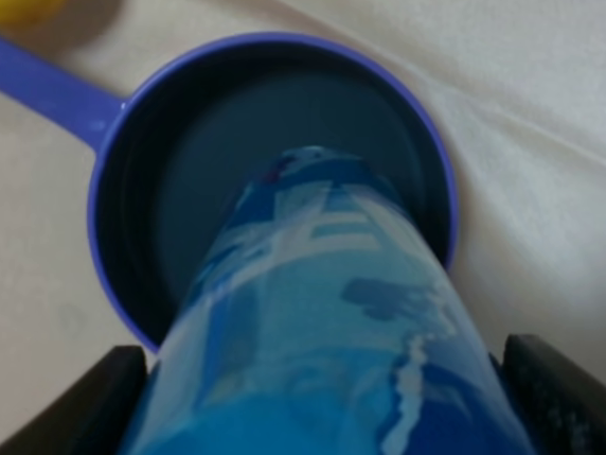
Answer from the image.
How far away from the viewer does the pan near (111, 179) sit? (Unit: centimeters) A rough figure will do. Just the number.
26

How far back from the lens is the spot at (493, 334)? (Unit: centimeters) A rough figure will do. Just the number.
32

What's the range from the camera to the spot at (463, 54)? (Unit: centimeters) A rough figure will do. Just the number.
29

Distance of the spot at (489, 175) from the lens? (Unit: centimeters) A rough figure will do. Just the number.
30

Could you check if the spot at (17, 394) is closer to the camera than 13 centimetres? (yes/no)
No

